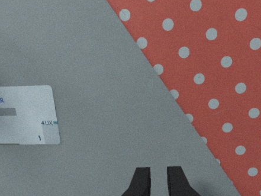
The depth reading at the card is 0.175 m.
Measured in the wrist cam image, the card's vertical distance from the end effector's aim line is 0.038 m up.
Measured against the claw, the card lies left.
